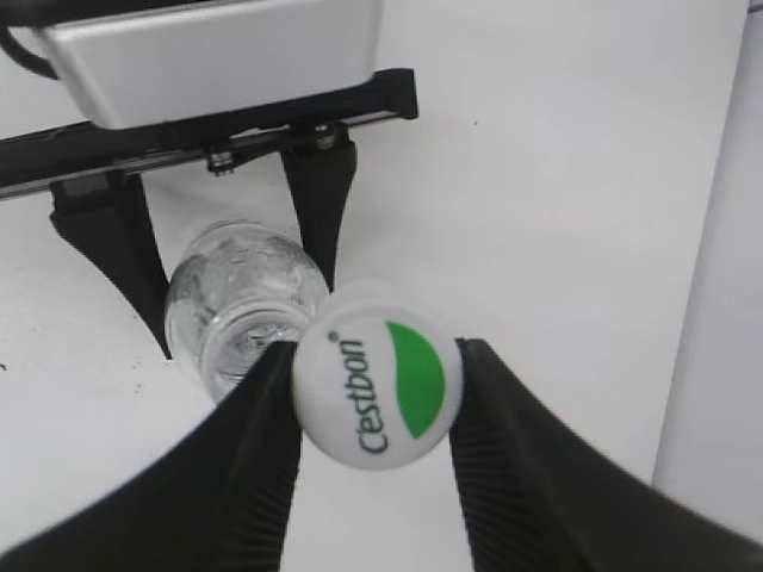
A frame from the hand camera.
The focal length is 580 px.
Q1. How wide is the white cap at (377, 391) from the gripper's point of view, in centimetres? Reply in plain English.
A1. The white cap at (377, 391) measures 3.0 centimetres across.

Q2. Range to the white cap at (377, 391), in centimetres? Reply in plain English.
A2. The white cap at (377, 391) sits 10.3 centimetres from the camera.

